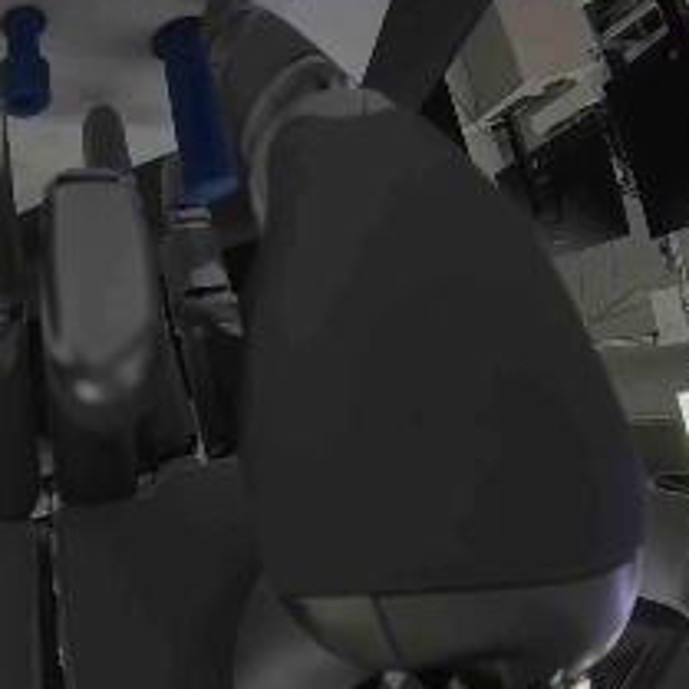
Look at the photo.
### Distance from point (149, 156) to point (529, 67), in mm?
approx. 1425mm

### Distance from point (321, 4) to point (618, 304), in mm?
approx. 3613mm

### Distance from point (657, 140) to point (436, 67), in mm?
approx. 950mm

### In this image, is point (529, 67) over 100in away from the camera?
no

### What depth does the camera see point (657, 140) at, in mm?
approx. 875mm

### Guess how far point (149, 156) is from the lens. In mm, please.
approx. 208mm

